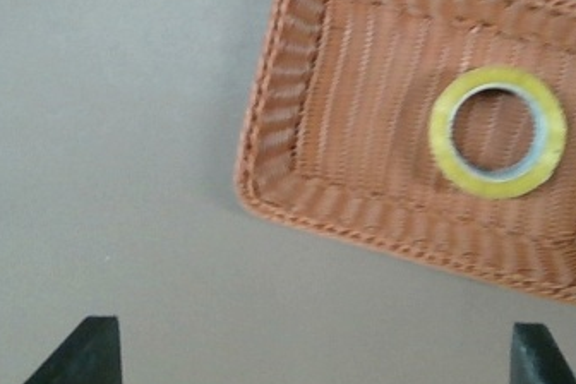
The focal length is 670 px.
Centering the tool tip on the tape calls for a sideways translation of 140 millimetres right.
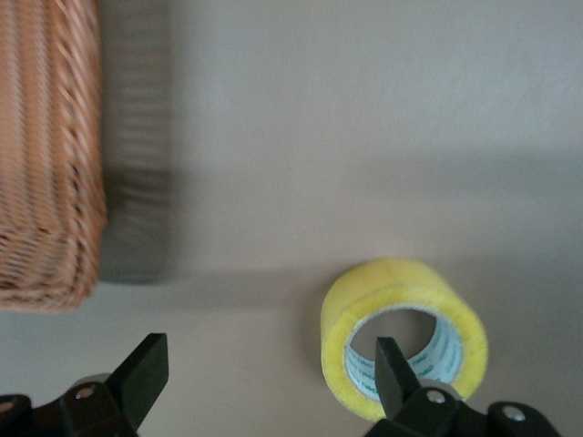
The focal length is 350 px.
Centering the tool tip on the tape calls for a sideways translation of 66 millimetres right.
